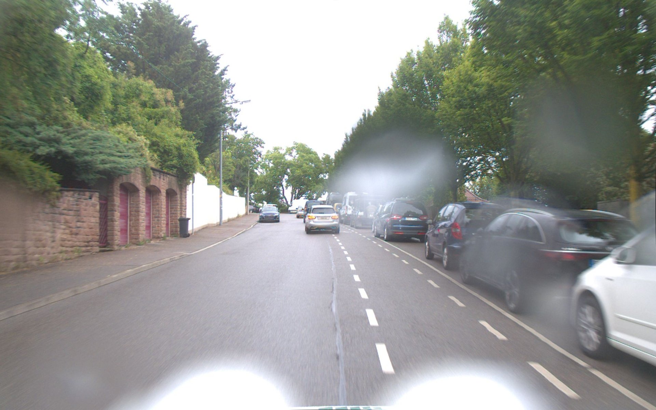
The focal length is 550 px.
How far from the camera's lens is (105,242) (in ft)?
59.9

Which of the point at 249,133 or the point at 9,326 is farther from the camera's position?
the point at 249,133

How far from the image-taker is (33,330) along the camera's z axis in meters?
7.03

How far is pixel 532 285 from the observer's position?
745 cm

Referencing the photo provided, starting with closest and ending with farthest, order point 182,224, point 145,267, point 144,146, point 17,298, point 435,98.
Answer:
1. point 17,298
2. point 145,267
3. point 144,146
4. point 435,98
5. point 182,224

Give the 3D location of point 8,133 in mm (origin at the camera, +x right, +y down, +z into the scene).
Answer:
(-8866, -1774, 15054)

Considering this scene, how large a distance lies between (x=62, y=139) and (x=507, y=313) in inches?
535

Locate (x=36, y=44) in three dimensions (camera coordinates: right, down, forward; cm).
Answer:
(-566, -285, 1050)

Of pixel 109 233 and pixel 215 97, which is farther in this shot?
pixel 215 97

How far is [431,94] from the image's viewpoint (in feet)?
74.4

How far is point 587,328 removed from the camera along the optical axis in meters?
5.94

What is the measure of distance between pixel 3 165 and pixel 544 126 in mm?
12016

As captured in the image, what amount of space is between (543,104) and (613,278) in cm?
750

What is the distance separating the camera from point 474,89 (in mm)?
15821

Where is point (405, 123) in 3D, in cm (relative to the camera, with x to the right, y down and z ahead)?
(303, -315, 2324)

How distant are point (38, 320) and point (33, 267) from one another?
21.1 ft

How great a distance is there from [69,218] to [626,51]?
13776 mm

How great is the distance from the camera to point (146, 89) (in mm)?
29955

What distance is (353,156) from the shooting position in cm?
4568

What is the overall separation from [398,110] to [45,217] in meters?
14.0

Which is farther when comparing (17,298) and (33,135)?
(33,135)

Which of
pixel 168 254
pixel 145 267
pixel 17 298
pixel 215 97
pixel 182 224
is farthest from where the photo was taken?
pixel 215 97

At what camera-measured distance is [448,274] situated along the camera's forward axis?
12.2m
